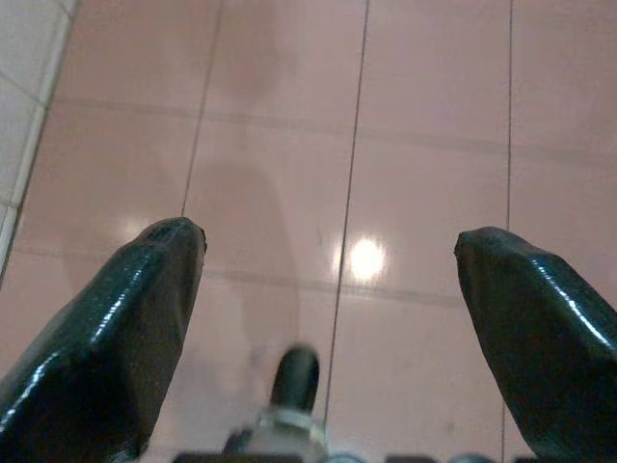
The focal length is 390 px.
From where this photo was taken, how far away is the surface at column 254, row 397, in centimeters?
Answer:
64.4 centimeters.
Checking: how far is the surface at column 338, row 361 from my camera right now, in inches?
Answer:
25.8 inches.
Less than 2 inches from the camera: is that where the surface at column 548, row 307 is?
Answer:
No.
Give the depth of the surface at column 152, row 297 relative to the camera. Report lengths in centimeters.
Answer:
6.8 centimeters.
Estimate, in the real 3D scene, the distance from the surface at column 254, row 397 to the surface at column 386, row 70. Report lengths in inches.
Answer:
25.4 inches.
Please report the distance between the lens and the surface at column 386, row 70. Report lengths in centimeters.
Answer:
76.1 centimeters.
